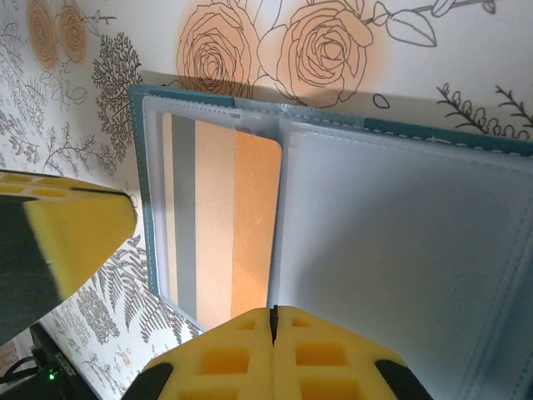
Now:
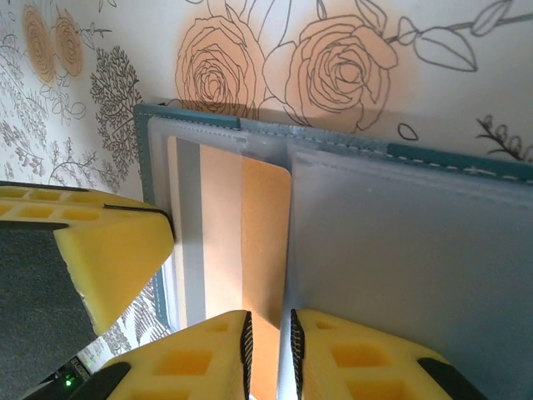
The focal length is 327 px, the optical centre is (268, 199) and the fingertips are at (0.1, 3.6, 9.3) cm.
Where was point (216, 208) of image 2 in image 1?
[209, 180]
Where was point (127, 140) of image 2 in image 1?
[127, 122]
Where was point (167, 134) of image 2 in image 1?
[162, 112]
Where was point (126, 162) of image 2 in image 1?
[124, 144]
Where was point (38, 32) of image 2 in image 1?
[42, 20]
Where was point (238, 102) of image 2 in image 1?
[234, 80]
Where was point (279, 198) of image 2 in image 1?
[270, 169]
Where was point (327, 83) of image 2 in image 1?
[314, 61]
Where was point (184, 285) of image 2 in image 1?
[175, 255]
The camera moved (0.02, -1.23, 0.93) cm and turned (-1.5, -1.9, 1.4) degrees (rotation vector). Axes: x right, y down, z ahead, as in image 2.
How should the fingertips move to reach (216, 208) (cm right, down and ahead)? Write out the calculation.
Match in image 1: (209, 180)
Lens distortion: small
Without the rotation = (209, 180) rotated by (1.5, 1.9, -1.4) degrees = (219, 173)
Parallax in y = 173 − 208 = -35 px
Pixels from centre = 173 − 199 = -26 px
Depth = (focal length × move down − pixels from centre × move ahead) ÷ parallax = (327 × (-1.23) − (-26) × 0.93) ÷ (-35) = (-402.21 − (-24.18)) ÷ (-35) = -378.03 ÷ (-35) = 10.8 cm
Right of the camera = (x − centre x) × depth ÷ focal length = (216 − 268) × 10.8 ÷ 327 = -1.7 cm
Down from the camera = (y − centre y) × depth ÷ focal length = (208 − 199) × 10.8 ÷ 327 = 0.3 cm
Offset = (right, down, depth) − fingertips = (-1.7, 0.3, 10.8) − (0.1, 3.6, 9.3) = (-1.8, -3.3, 1.5) cm
Would the fingertips close on that exact spot? no
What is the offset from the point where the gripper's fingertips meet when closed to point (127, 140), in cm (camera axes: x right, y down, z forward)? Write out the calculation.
Match in image 1: (127, 122)
Lens distortion: small
Without the rotation = (127, 122) rotated by (1.5, 1.9, -1.4) degrees = (137, 117)
Parallax in y = 117 − 140 = -23 px
Pixels from centre = 117 − 199 = -82 px
Depth = (focal length × move down − pixels from centre × move ahead) ÷ parallax = (327 × (-1.23) − (-82) × 0.93) ÷ (-23) = (-402.21 − (-76.26)) ÷ (-23) = -325.95 ÷ (-23) = 14.2 cm
Right of the camera = (x − centre x) × depth ÷ focal length = (127 − 268) × 14.2 ÷ 327 = -6.1 cm
Down from the camera = (y − centre y) × depth ÷ focal length = (140 − 199) × 14.2 ÷ 327 = -2.6 cm
Offset = (right, down, depth) − fingertips = (-6.1, -2.6, 14.2) − (0.1, 3.6, 9.3) = (-6.2, -6.2, 4.9) cm
Would the fingertips close on that exact spot? no
